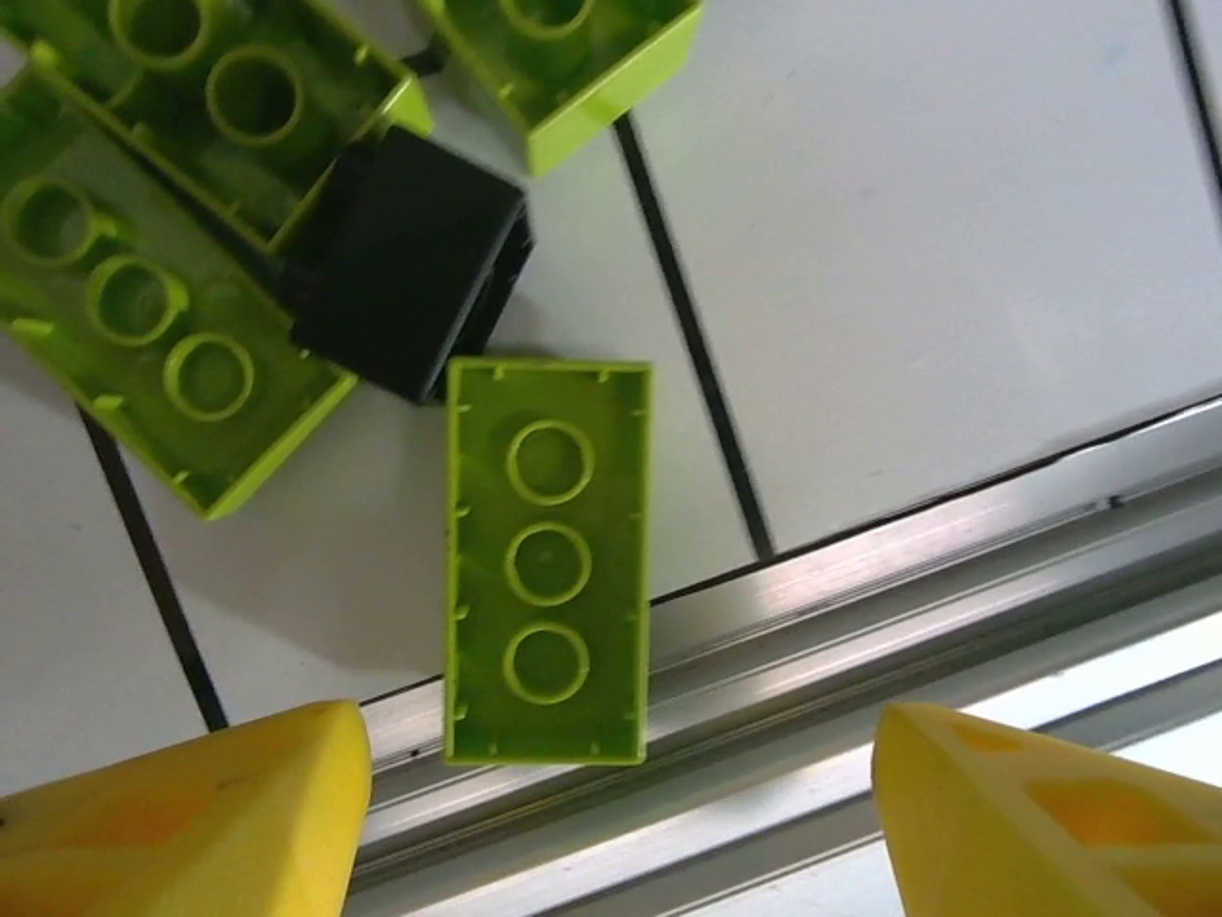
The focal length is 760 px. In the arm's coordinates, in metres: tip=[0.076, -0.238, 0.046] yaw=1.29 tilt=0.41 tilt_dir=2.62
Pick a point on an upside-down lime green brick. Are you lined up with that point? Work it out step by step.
Upside-down lime green brick: pixel (548, 564)
Going straight down, the gripper lands at: (601, 671)
Error right in the image ≈ -0.008 m
Error up in the image ≈ 0.016 m
Image right, in the arm's axes = (cos(yaw), sin(yaw)) = (cos(1.29), sin(1.29)) = (0.277, 0.961)
Image up, in the arm's axes = (-sin(yaw), cos(yaw)) = (-0.961, 0.277)
Move = error right · image right + error up · image up = -0.008 · (0.277, 0.961) + 0.016 · (-0.961, 0.277) = (-0.018, -0.003) m
Target = tip + move = (0.076, -0.238) + (-0.018, -0.003) = (0.058, -0.241) m
Length of the move = √((-0.018)² + (-0.003)²) = 0.018 m
Lined up (within 0.02 m)? 0.018 < 0.02, so yes
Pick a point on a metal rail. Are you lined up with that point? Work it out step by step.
Metal rail: pixel (917, 593)
Going straight down, the gripper lands at: (601, 671)
Error right in the image ≈ 0.058 m
Error up in the image ≈ 0.008 m
Image right, in the arm's axes = (cos(yaw), sin(yaw)) = (cos(1.29), sin(1.29)) = (0.277, 0.961)
Image up, in the arm's axes = (-sin(yaw), cos(yaw)) = (-0.961, 0.277)
Move = error right · image right + error up · image up = 0.058 · (0.277, 0.961) + 0.008 · (-0.961, 0.277) = (0.008, 0.058) m
Target = tip + move = (0.076, -0.238) + (0.008, 0.058) = (0.084, -0.180) m
Length of the move = √(0.008² + 0.058²) = 0.059 m
Lined up (within 0.02 m)? 0.059 ≥ 0.02, so no
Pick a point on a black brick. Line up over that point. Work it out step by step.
Black brick: pixel (411, 258)
Going straight down, the gripper lands at: (601, 671)
Error right in the image ≈ -0.026 m
Error up in the image ≈ 0.060 m
Image right, in the arm's axes = (cos(yaw), sin(yaw)) = (cos(1.29), sin(1.29)) = (0.277, 0.961)
Image up, in the arm's axes = (-sin(yaw), cos(yaw)) = (-0.961, 0.277)
Move = error right · image right + error up · image up = -0.026 · (0.277, 0.961) + 0.060 · (-0.961, 0.277) = (-0.065, -0.008) m
Target = tip + move = (0.076, -0.238) + (-0.065, -0.008) = (0.011, -0.246) m
Length of the move = √((-0.065)² + (-0.008)²) = 0.065 m
Lined up already (within 0.02 m)? 0.065 ≥ 0.02, so no
